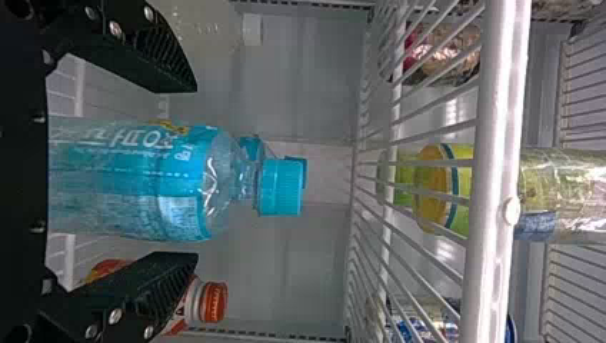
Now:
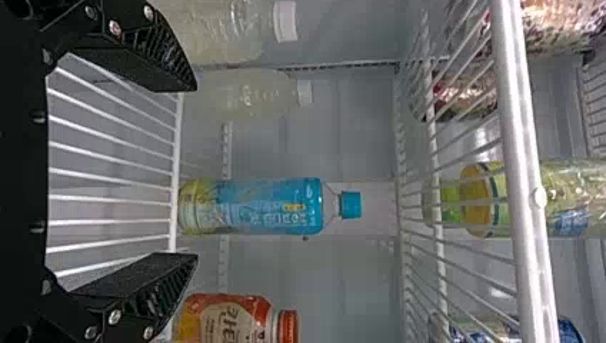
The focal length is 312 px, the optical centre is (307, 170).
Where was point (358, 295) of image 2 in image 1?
[301, 262]
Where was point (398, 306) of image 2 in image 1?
[341, 277]
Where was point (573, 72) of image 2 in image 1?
[558, 45]
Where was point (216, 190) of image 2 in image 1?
hidden
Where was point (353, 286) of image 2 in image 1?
[298, 253]
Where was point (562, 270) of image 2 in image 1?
hidden
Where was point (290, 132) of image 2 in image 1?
[242, 78]
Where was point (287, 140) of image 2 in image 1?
[238, 88]
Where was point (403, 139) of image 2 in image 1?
[368, 99]
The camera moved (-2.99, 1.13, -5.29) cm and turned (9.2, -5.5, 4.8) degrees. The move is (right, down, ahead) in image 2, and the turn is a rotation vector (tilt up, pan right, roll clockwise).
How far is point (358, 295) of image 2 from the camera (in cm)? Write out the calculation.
Match in image 1: (301, 262)
Lens distortion: small
Without the rotation = (301, 262) rotated by (-9.2, 5.5, -4.8) degrees = (342, 319)
Shift in y = 319 - 295 = 24 px
Pixels from centre = 319 - 170 = 149 px
Depth = (focal length · move down - pixels from centre · move ahead) / shift = (312 · 1.13 - 149 · (-5.29)) / 24 = (352.56 - (-788.21)) / 24 = 1140.77 / 24 = 47.5 cm
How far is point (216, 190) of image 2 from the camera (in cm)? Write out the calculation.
Match in image 1: hidden, so can't triangulate
Depth by eye ≈ 34.6 cm
